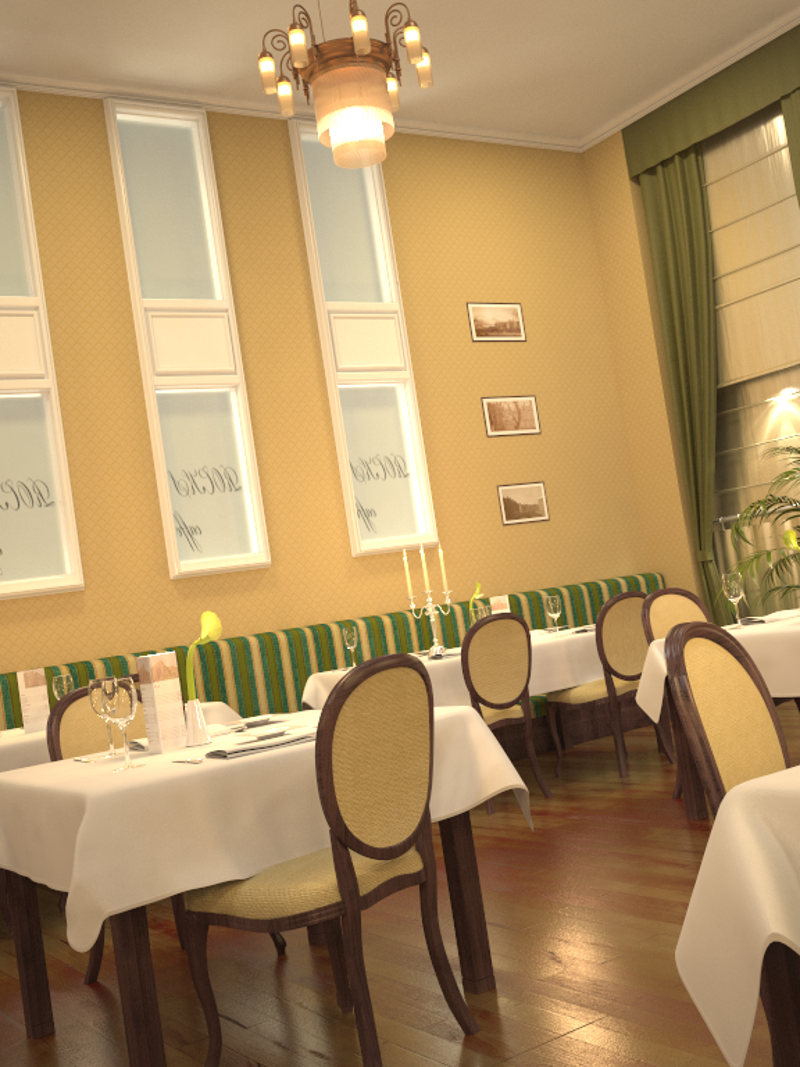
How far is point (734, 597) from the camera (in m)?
5.15
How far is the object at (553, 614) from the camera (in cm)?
684.9
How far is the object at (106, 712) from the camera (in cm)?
362.5
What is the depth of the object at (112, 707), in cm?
316.9
